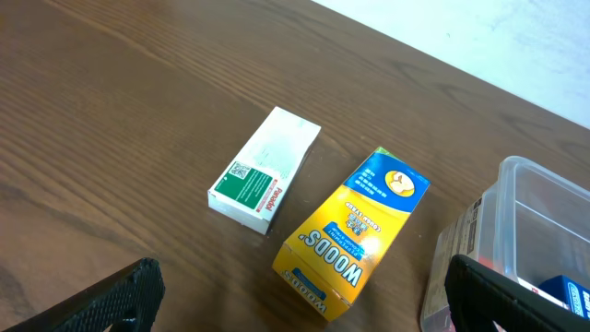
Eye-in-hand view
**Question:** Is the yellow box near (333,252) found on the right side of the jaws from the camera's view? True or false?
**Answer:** True

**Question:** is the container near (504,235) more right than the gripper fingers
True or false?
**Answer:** True

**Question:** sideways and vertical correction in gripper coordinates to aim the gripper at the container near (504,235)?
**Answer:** 11.8 centimeters to the right, 3.7 centimeters down

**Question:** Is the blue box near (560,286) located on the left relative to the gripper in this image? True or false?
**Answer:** False

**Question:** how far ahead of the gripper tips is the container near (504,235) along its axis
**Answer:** 6.4 centimeters

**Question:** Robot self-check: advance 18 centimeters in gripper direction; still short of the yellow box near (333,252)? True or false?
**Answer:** False

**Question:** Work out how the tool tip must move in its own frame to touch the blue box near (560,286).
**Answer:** 20.6 centimeters to the right, 11.4 centimeters down, 9.7 centimeters forward

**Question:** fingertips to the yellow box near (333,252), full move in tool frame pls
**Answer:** 2.4 centimeters to the right, 6.5 centimeters down, 8.2 centimeters forward

